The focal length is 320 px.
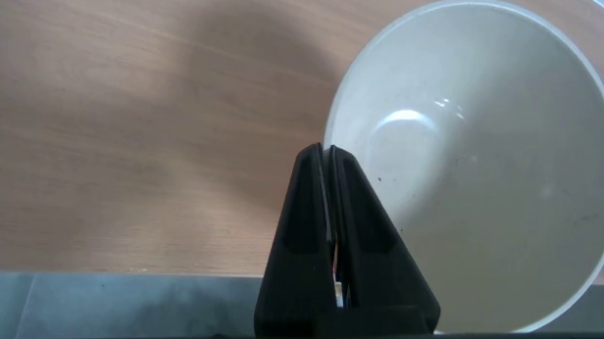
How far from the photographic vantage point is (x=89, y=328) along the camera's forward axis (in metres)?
0.744

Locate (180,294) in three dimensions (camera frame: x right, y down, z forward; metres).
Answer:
(-0.327, 0.338, 0.857)

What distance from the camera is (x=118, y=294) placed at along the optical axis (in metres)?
0.791

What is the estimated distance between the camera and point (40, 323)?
2.317 ft

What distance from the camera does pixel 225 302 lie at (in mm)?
902

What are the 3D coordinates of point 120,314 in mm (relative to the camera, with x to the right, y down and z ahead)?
(-448, 359, 779)

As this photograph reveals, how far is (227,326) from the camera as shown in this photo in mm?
884

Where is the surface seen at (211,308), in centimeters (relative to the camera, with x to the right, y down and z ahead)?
(-25.1, 38.5, 88.1)

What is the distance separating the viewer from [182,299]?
85.6 centimetres

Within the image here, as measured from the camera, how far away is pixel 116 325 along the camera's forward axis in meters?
0.769

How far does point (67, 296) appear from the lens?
29.23 inches

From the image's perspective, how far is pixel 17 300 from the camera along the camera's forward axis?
66.2 cm
